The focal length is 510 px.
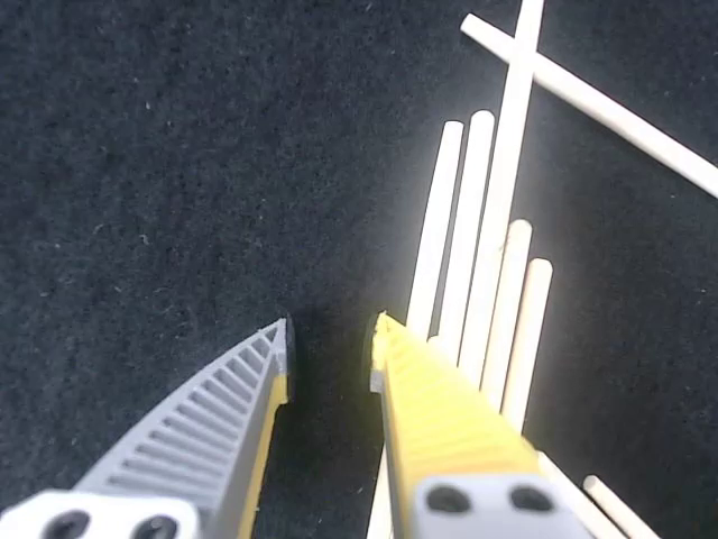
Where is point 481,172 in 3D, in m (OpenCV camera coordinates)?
(0.034, -0.022, 0.127)

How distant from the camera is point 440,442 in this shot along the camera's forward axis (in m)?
0.09

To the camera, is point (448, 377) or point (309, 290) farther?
point (309, 290)

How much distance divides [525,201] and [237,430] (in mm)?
88

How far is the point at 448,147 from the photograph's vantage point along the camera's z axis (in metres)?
0.13

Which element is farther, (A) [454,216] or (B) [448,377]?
(A) [454,216]

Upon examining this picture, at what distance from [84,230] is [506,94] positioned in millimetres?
107

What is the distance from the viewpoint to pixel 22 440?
11.8 cm

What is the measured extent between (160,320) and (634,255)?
11.9 cm

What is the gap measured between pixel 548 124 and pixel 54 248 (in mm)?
123

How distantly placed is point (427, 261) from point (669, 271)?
63 mm

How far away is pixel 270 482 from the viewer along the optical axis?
124 mm

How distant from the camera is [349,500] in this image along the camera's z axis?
0.414 ft

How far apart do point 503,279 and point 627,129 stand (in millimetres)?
48

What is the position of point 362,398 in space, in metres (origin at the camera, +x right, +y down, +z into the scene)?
(0.004, 0.033, 0.126)

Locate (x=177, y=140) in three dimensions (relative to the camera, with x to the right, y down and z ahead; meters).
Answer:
(-0.040, -0.029, 0.121)

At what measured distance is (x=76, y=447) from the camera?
0.12 metres

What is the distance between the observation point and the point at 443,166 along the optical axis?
12.6 centimetres

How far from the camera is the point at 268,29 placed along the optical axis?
12.3 cm

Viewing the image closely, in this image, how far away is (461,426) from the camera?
91 mm
